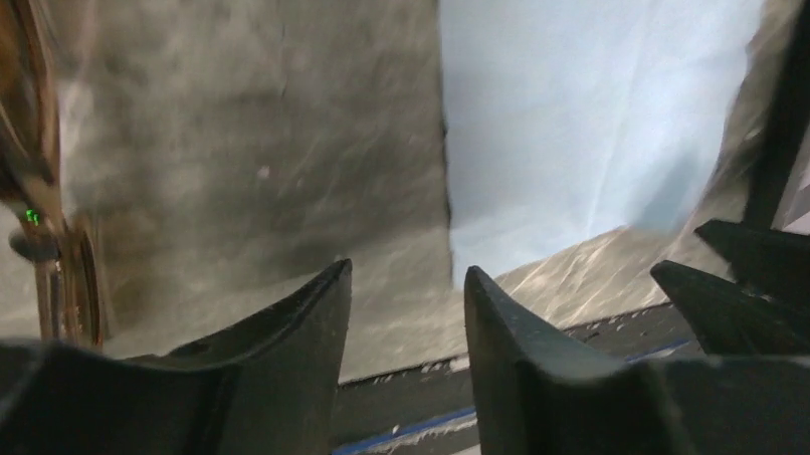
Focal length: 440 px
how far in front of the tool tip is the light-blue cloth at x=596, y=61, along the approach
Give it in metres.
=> 0.05 metres
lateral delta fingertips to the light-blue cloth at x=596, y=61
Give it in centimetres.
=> 6 centimetres to the right
